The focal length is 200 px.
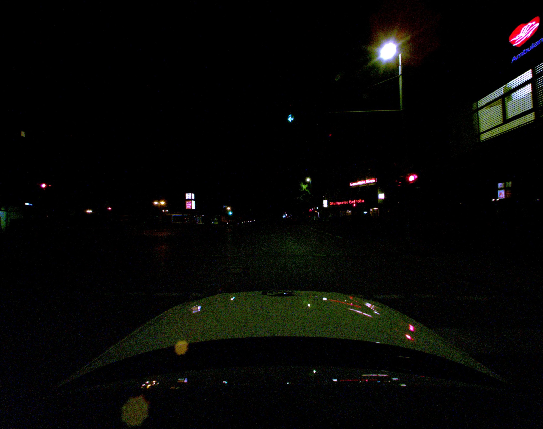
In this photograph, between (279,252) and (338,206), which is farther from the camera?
(338,206)

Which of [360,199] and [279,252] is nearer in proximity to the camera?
[279,252]

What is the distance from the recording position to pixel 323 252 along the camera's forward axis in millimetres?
8401

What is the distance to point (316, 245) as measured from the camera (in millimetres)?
10351

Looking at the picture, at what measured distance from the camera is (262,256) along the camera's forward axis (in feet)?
25.7

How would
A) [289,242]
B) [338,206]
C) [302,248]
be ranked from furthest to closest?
[338,206], [289,242], [302,248]

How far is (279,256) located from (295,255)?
61 centimetres

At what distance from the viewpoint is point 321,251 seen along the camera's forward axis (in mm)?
8932

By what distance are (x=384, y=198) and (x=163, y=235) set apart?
106 ft

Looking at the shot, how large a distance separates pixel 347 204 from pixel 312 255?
31.3 metres

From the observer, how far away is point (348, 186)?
3691 cm

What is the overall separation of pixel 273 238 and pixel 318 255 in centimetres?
674

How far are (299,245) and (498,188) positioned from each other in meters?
13.9

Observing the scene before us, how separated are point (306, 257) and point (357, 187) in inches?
1236

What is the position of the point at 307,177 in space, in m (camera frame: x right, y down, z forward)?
(6.11, -6.71, 38.88)

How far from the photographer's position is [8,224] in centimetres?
2497

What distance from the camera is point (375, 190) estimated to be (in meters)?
32.8

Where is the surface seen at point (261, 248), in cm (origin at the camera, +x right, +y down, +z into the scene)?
(-64, 166, 982)

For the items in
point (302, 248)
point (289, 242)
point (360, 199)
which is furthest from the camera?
point (360, 199)

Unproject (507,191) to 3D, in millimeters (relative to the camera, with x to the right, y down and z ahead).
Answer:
(14786, -1339, 12960)

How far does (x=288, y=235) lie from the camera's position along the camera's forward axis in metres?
16.3

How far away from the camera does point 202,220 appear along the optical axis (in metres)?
53.2
